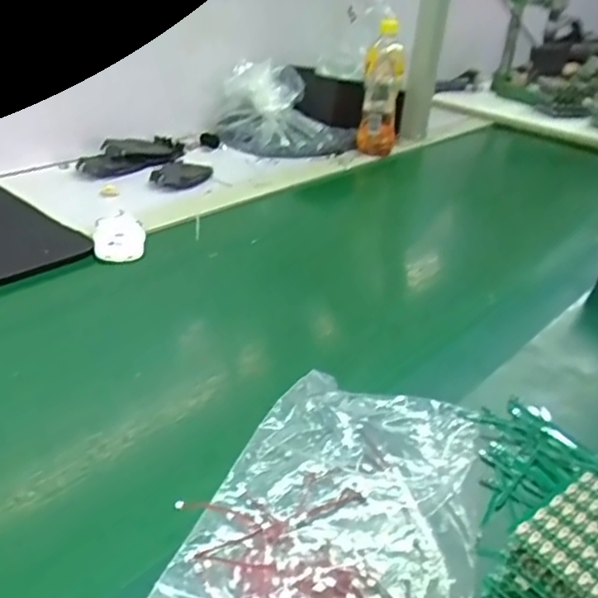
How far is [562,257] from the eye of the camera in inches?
34.17

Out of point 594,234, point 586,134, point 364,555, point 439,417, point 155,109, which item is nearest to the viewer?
point 364,555

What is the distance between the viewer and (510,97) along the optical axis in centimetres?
154.9

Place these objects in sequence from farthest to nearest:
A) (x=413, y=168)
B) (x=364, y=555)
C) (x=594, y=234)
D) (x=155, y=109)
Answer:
(x=413, y=168) > (x=155, y=109) > (x=594, y=234) > (x=364, y=555)

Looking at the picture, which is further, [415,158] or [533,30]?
[533,30]

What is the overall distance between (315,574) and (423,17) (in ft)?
3.43

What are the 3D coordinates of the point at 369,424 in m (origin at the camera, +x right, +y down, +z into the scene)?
(0.054, 0.096, 0.484)

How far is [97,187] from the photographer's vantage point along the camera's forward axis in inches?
36.31

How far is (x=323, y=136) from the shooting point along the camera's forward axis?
1.14 meters

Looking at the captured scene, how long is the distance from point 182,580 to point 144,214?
625mm

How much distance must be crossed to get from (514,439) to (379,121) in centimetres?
73.0

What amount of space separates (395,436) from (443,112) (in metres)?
1.31

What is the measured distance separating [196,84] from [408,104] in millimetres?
405

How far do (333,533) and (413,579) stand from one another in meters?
0.06

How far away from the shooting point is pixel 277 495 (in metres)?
0.44

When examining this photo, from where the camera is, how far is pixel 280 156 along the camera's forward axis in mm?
1112

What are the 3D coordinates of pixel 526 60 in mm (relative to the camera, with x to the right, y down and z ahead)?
(559, -586, 1567)

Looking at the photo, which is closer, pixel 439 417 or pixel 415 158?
pixel 439 417

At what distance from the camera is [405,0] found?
4.782 feet

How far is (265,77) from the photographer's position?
3.743 feet

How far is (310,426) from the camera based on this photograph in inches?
19.18

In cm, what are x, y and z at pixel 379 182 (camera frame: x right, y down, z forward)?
(15.0, -21.8, 118.7)

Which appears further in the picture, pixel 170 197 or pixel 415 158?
pixel 415 158
